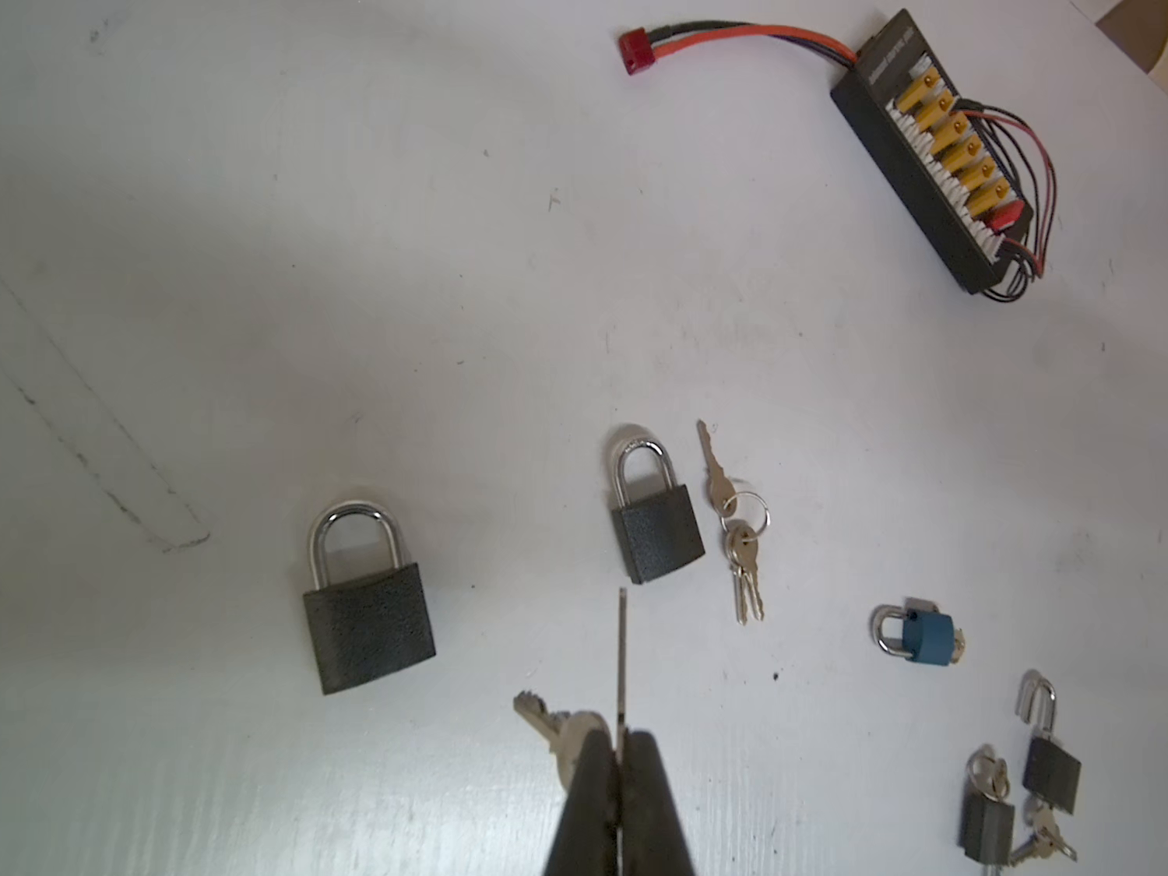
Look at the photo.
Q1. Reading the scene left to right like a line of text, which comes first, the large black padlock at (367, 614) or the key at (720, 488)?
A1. the large black padlock

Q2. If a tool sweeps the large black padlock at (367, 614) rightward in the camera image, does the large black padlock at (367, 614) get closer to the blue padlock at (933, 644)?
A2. yes

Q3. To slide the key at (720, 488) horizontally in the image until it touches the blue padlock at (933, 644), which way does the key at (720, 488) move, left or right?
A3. right

